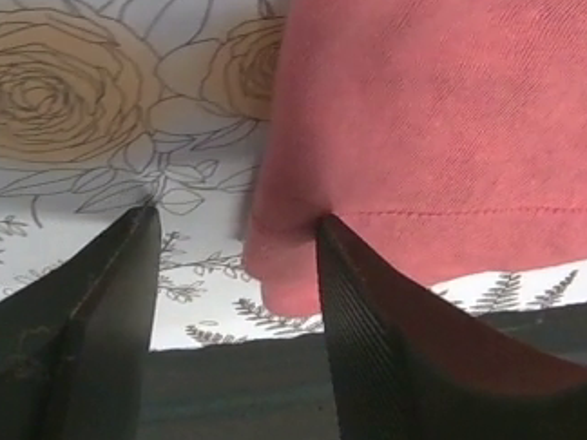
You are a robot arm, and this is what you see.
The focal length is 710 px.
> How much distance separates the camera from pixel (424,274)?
17.8 cm
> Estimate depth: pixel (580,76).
12.9 cm
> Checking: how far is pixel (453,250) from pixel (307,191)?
4.6 cm
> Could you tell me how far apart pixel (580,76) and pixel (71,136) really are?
9.2 cm
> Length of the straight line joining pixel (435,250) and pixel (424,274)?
1.1 cm
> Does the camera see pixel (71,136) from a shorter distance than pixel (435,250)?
Yep
